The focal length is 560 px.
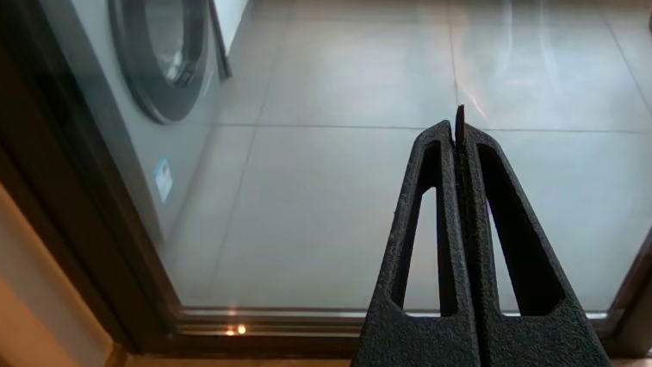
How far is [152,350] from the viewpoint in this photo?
1.109 meters

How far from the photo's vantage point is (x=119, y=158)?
83.5cm

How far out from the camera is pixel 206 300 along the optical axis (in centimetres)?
108.6

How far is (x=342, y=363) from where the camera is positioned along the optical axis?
1.113 m

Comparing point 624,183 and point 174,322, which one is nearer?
point 624,183

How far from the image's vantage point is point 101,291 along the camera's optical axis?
3.234 ft

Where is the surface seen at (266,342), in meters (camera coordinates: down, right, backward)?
(0.303, -0.110, -1.098)

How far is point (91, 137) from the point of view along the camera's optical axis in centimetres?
78.6

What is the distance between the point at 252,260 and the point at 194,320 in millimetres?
191

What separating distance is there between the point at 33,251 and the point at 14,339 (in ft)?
0.587

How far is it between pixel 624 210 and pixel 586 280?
19.2 cm

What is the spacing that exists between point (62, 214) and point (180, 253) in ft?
0.729

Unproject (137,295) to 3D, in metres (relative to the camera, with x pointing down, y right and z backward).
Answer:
(0.186, -0.309, -0.987)

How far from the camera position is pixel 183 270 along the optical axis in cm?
104.6

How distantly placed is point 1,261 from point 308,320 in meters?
0.503

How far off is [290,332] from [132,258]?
331 mm

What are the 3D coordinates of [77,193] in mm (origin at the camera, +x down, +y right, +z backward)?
(14, -336, -821)

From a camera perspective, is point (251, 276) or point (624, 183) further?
point (251, 276)

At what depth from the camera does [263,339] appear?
42.92 inches

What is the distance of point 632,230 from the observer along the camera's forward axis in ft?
2.654
